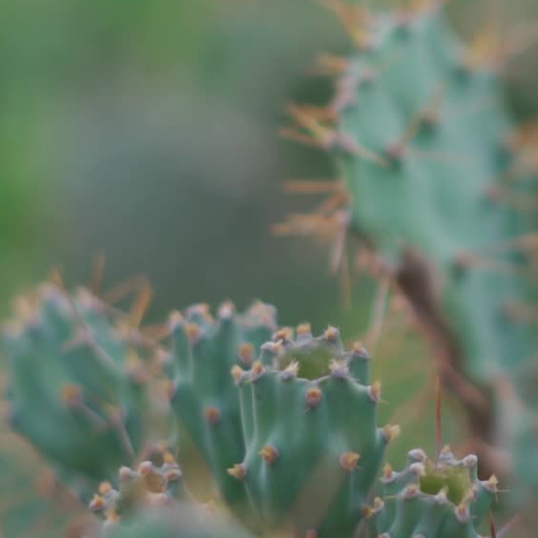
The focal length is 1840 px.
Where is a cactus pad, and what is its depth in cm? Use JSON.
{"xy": [76, 386], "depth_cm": 41.5}
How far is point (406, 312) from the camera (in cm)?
44.4
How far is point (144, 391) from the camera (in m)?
0.421
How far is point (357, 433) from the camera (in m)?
0.346
